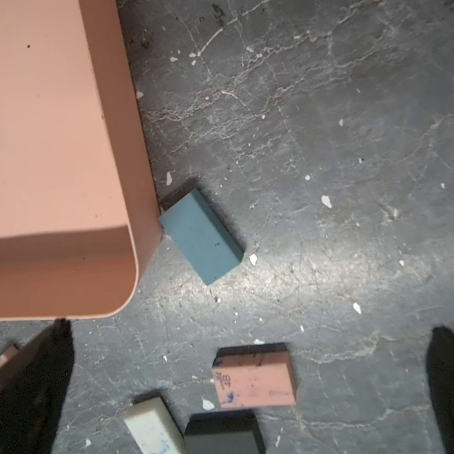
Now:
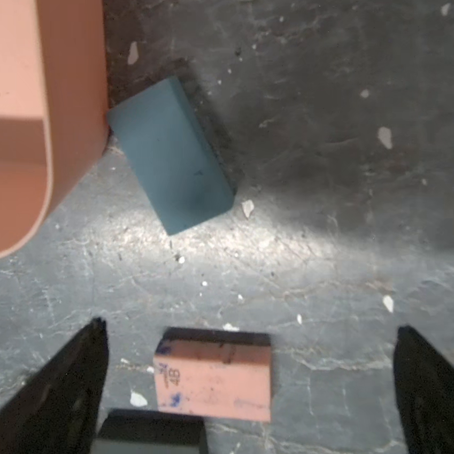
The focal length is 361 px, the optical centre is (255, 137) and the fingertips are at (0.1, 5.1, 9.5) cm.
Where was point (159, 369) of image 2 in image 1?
[216, 377]
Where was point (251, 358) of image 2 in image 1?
[274, 359]
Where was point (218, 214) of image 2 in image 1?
[236, 266]
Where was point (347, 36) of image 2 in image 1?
[289, 147]
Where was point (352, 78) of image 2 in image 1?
[298, 170]
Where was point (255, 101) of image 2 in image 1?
[244, 193]
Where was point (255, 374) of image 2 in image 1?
[278, 370]
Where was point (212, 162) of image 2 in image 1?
[225, 235]
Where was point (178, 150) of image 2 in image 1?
[203, 232]
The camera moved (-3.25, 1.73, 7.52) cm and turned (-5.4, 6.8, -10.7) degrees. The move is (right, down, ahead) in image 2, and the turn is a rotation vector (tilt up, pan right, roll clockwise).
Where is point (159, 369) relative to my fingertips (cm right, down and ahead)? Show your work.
Same point in image 1: (216, 377)
Lens distortion: small, but non-square pixels can throw off triangulation
Depth by eye ≈ 13.7 cm
Right of the camera ≈ -3.6 cm
Down from the camera ≈ 8.2 cm
From the fingertips = (right, down, depth) - fingertips = (-3.6, 8.2, 13.7) - (0.1, 5.1, 9.5) = (-3.7, 3.1, 4.2) cm
Would the fingertips close on that exact spot? no
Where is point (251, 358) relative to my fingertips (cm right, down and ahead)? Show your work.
Same point in image 1: (274, 359)
Lens distortion: small
Corrected for the turn = (274, 359) rotated by (5.4, -6.8, 10.7) degrees = (195, 312)
Shift in x = 195 - 251 = -56 px
Pixels from centre = 195 - 255 = -60 px
Depth = (focal length · move right - pixels from centre · move ahead) / shift = (361 · (-3.25) - (-60) · 7.52) / (-56) = (-1173.25 - (-451.2)) / (-56) = -722.05 / (-56) = 12.9 cm
Right of the camera ≈ -0.1 cm
Down from the camera ≈ 7.4 cm
From the fingertips = (right, down, depth) - fingertips = (-0.1, 7.4, 12.9) - (0.1, 5.1, 9.5) = (-0.2, 2.3, 3.4) cm
Would the fingertips close on that exact spot? no
